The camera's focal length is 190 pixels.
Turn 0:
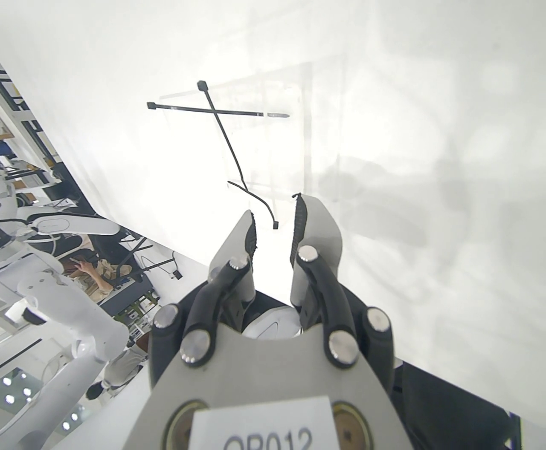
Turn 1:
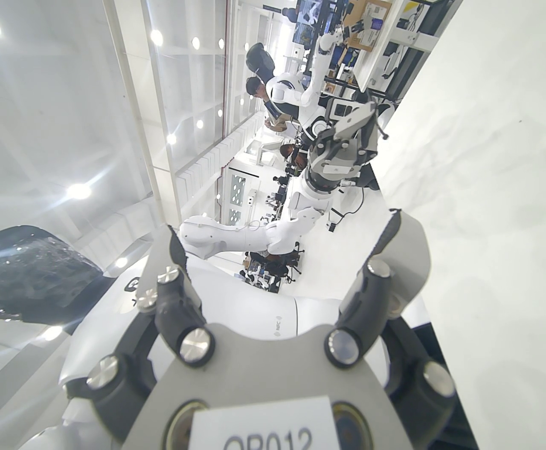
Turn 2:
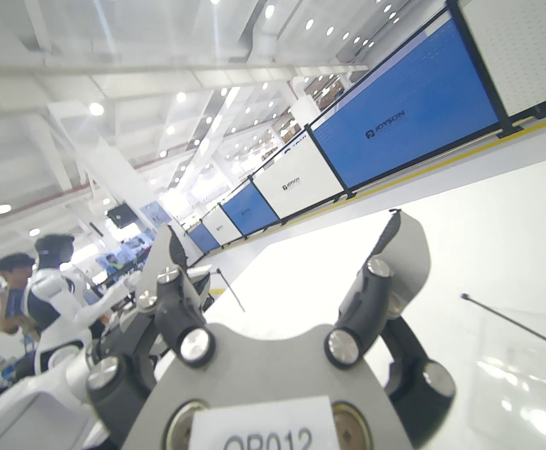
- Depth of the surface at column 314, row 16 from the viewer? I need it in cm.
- Estimated at 406.3 centimetres.
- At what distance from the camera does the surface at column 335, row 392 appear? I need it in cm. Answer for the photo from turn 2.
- 5.0 centimetres or so.
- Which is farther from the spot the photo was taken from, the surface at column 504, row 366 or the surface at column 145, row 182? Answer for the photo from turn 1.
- The farther one is the surface at column 145, row 182.
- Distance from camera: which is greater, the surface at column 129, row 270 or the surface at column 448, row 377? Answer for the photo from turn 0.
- That's the surface at column 129, row 270.
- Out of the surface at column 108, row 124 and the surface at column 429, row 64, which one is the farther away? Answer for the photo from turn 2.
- It would be the surface at column 108, row 124.
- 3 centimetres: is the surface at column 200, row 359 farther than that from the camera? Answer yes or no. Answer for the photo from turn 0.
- yes
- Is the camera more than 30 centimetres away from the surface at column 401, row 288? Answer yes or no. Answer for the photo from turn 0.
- no
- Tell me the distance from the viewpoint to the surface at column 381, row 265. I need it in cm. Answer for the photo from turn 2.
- Somewhere near 7.5 centimetres.
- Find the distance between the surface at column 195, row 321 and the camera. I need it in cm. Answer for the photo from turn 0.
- I'd say 6.3 centimetres.
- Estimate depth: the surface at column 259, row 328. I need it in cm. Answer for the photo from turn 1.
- 36.5 centimetres from the camera.
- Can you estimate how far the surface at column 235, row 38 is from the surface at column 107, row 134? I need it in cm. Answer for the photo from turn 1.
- About 320.6 centimetres, straight-line.
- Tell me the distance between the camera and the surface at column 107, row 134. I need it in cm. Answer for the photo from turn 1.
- Its depth is about 278.8 centimetres.
